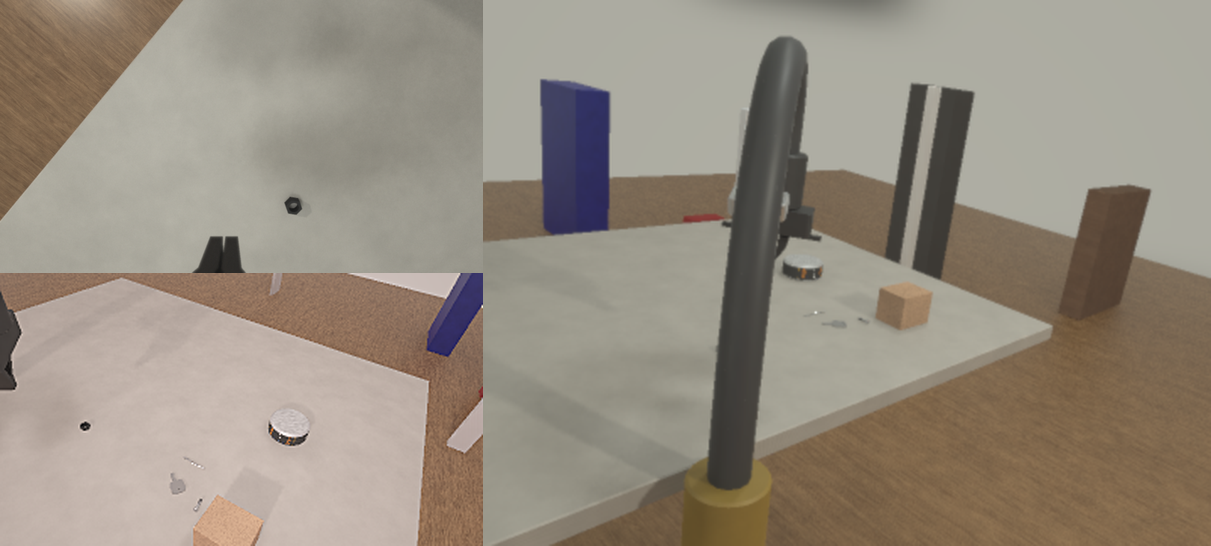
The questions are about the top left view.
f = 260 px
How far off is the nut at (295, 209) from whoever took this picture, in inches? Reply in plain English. The depth of the nut at (295, 209) is 11.0 inches.
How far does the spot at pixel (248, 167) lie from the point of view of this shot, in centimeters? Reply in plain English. The spot at pixel (248, 167) has a depth from the camera of 27.2 centimeters.
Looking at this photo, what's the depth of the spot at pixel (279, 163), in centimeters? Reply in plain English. Measured from the camera, the spot at pixel (279, 163) is 27.2 centimeters away.
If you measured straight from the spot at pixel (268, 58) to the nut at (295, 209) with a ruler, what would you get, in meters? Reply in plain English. The direct distance between the spot at pixel (268, 58) and the nut at (295, 209) works out to 0.163 meters.
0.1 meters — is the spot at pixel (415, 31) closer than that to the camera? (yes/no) no
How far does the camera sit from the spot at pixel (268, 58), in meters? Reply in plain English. The spot at pixel (268, 58) lies at roughly 0.246 meters from the camera.
